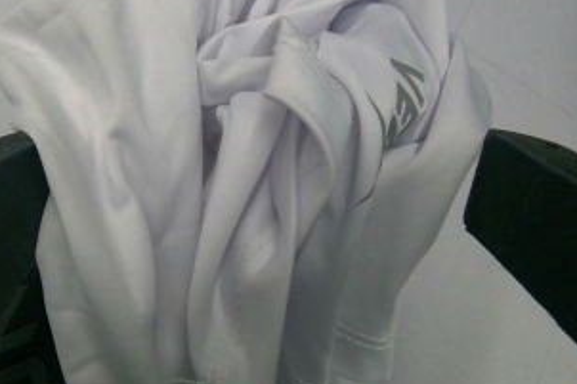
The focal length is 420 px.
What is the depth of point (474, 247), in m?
0.173
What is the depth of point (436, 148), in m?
0.092
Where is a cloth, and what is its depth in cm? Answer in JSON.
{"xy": [258, 144], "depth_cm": 9.1}
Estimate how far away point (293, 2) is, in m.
0.116
